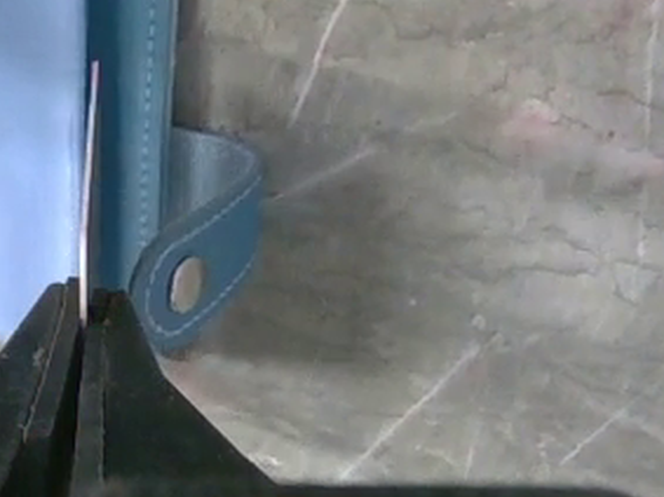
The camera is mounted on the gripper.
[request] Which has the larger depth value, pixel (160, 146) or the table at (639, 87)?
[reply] Pixel (160, 146)
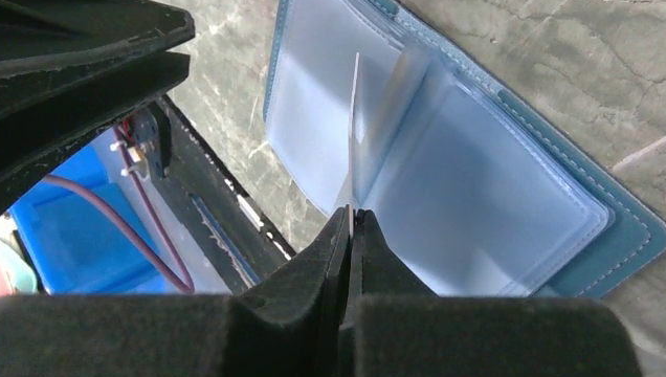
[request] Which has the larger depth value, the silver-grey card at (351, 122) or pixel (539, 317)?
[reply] The silver-grey card at (351, 122)
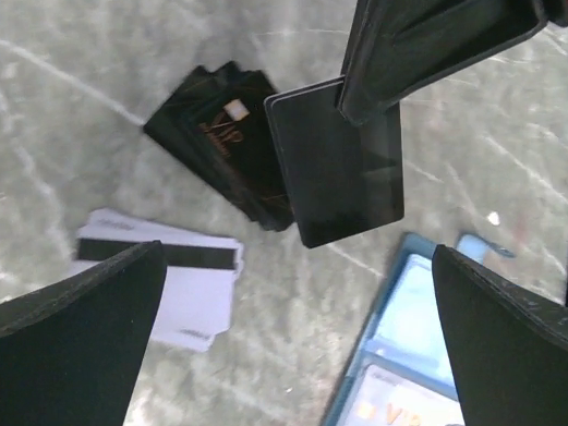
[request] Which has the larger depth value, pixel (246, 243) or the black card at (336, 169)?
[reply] Pixel (246, 243)
